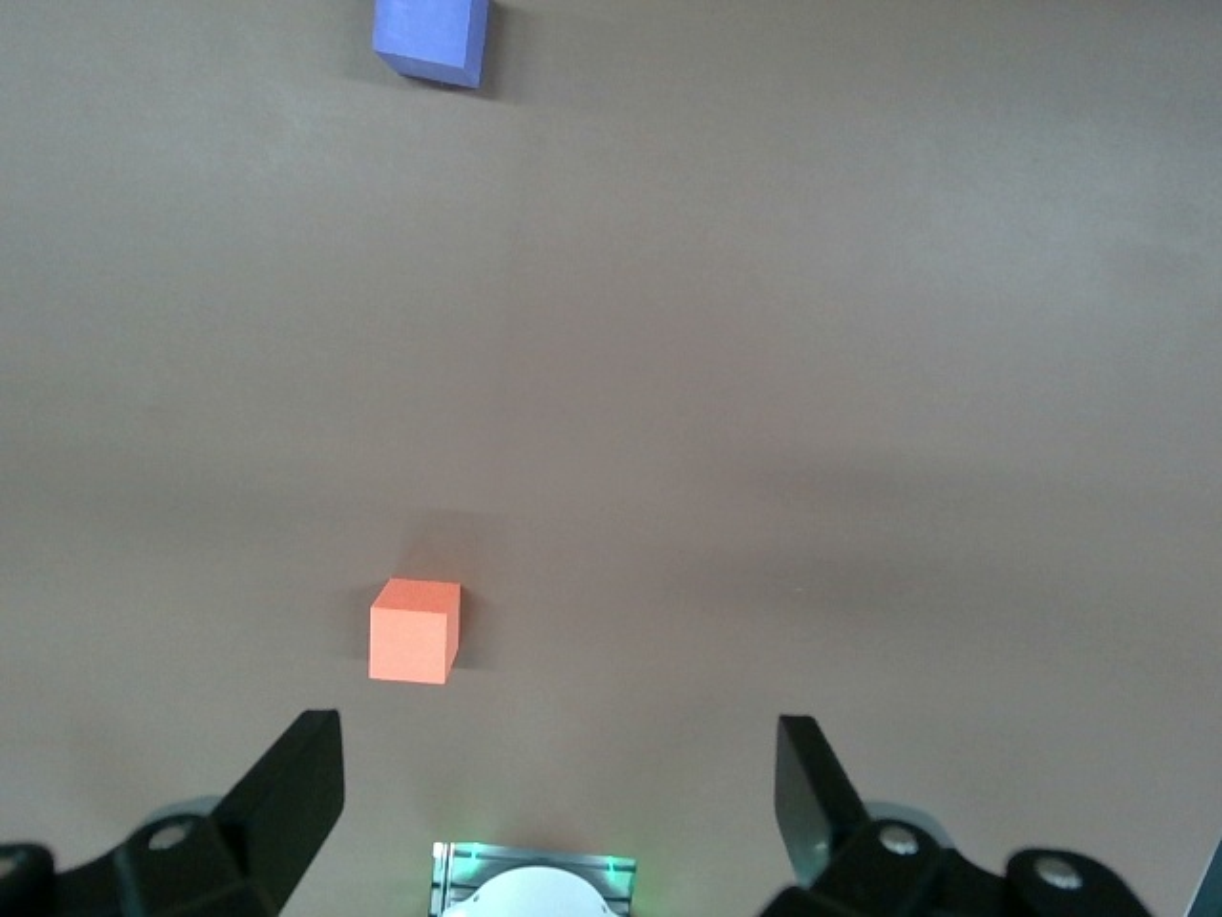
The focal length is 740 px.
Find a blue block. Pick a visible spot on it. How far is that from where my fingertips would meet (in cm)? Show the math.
Where the fingertips would meet: pixel (567, 730), depth: about 16.4 cm
Blue block: pixel (430, 39), depth: about 47.1 cm
Forward = object depth - fingertip depth = 47.1 - 16.4 = 30.7 cm
Right of the fingertips: about -10.8 cm
Down from the fingertips: about -33.1 cm
Straight-line distance = sqrt(forward^2 + right^2 + down^2) = sqrt(30.7^2 + (-10.8)^2 + (-33.1)^2) = 46.4 cm
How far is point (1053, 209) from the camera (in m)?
0.567
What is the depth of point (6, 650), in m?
0.637
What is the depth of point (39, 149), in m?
0.536
